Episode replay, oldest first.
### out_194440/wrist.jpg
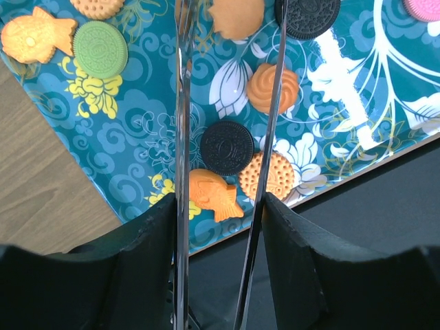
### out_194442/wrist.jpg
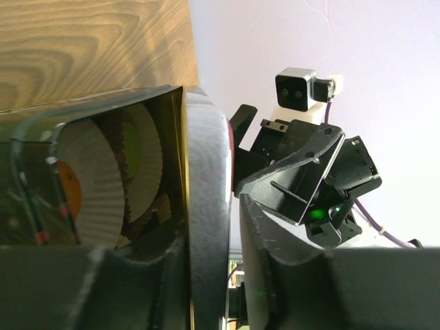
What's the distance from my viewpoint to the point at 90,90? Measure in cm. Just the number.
18.6
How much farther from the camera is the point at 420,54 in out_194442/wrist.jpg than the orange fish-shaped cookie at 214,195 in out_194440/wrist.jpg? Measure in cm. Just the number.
31.7
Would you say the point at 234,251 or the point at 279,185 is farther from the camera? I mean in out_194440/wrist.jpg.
point at 234,251
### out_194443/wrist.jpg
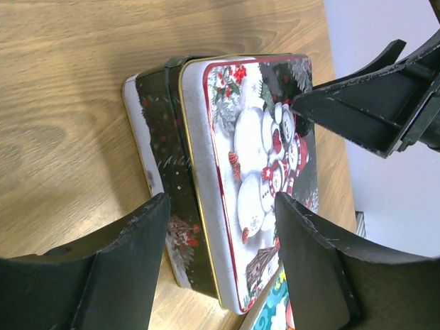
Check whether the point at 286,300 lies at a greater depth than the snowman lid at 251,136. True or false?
true
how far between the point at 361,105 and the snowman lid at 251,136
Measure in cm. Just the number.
9.8
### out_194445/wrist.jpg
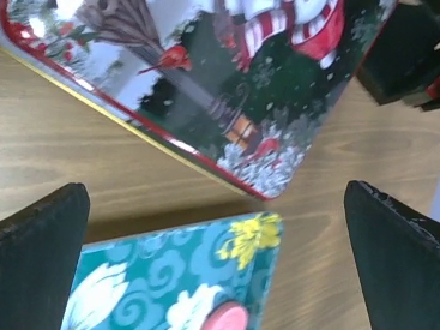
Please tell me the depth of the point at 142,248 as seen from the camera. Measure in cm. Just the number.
26.4
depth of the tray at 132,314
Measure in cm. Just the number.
27.5
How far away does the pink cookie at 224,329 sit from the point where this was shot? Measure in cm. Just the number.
34.0
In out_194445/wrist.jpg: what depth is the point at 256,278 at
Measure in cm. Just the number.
35.2
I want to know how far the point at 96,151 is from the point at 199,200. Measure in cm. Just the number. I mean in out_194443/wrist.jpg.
6.9
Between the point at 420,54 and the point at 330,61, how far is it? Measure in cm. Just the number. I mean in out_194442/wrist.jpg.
18.1
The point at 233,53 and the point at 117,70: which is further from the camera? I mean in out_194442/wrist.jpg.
point at 233,53
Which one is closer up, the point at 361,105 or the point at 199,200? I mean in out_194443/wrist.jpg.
point at 199,200
